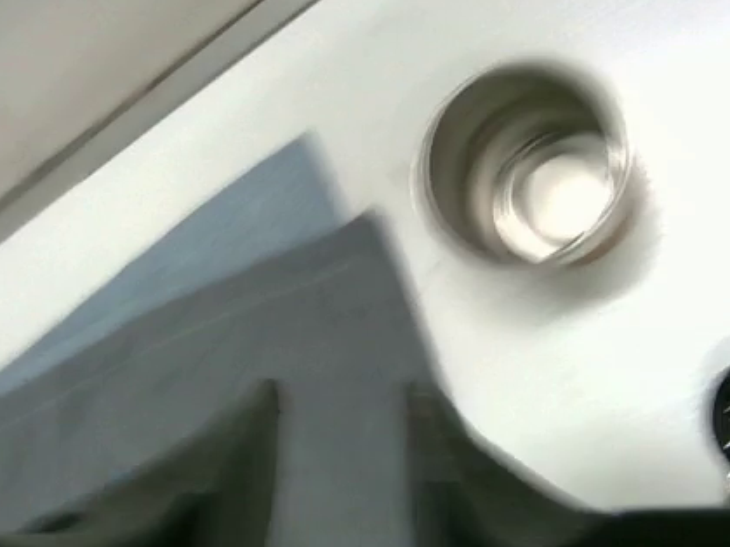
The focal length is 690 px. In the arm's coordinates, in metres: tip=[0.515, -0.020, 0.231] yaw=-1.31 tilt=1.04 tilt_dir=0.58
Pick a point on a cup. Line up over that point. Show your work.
Cup: at (534, 169)
Where the gripper would land: (555, 373)
Offset right in the image ≈ -0.005 m
Offset up in the image ≈ 0.098 m
Image right, in the arm's axes = (cos(yaw), sin(yaw)) = (cos(-1.31), sin(-1.31)) = (0.258, -0.966)
Image up, in the arm's axes = (-sin(yaw), cos(yaw)) = (0.966, 0.258)
Move = offset right × image right + offset up × image up = -0.005 × (0.258, -0.966) + 0.098 × (0.966, 0.258) = (0.093, 0.030) m
Goal = tip + move = (0.515, -0.020) + (0.093, 0.030) = (0.608, 0.010) m
Distance to move = √(0.093² + 0.030²) = 0.098 m
Lined up already (within 0.02 m)? 0.098 ≥ 0.02, so no
